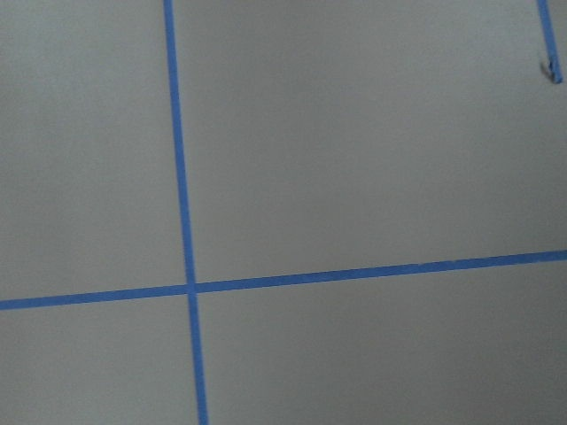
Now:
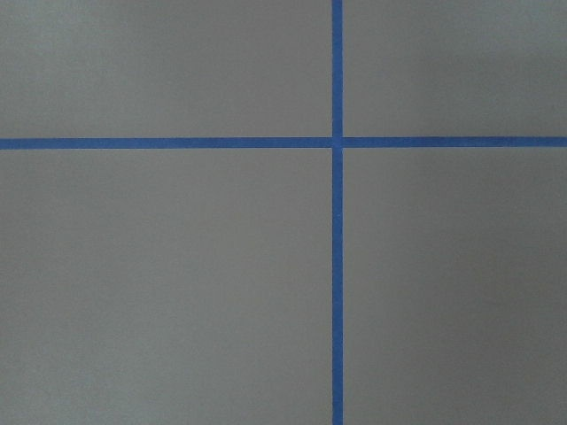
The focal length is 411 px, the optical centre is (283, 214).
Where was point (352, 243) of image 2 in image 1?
[212, 380]
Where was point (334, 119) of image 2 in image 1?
[188, 267]
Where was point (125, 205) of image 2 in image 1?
[12, 359]
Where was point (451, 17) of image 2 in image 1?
[284, 166]
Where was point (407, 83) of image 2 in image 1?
[251, 229]
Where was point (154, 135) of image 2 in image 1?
[34, 294]
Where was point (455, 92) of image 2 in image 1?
[294, 233]
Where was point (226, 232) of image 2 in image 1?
[99, 377]
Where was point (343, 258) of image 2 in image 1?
[205, 395]
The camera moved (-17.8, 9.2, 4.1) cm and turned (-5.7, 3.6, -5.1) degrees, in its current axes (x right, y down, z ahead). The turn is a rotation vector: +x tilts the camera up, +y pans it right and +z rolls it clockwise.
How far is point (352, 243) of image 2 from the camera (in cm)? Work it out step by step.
Same point in image 1: (212, 380)
Lens distortion: small
With the camera's turn undone = (212, 380) rotated by (5.7, -3.6, 5.1) degrees = (175, 328)
Shift in x = 175 − 352 = -177 px
Pixels from centre = 175 − 283 = -108 px
Depth = (focal length × move right − pixels from centre × move ahead) / shift = (411 × (-17.8) − (-108) × 4.1) / (-177) = (-7315.8 − (-442.8)) / (-177) = -6873 / (-177) = 38.8 cm
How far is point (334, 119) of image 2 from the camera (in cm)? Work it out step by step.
Same point in image 1: (188, 267)
Lens distortion: small
With the camera's turn undone = (188, 267) rotated by (5.7, -3.6, 5.1) degrees = (159, 217)
Shift in x = 159 − 334 = -175 px
Pixels from centre = 159 − 283 = -124 px
Depth = (focal length × move right − pixels from centre × move ahead) / shift = (411 × (-17.8) − (-124) × 4.1) / (-175) = (-7315.8 − (-508.4)) / (-175) = -6807.4 / (-175) = 38.9 cm
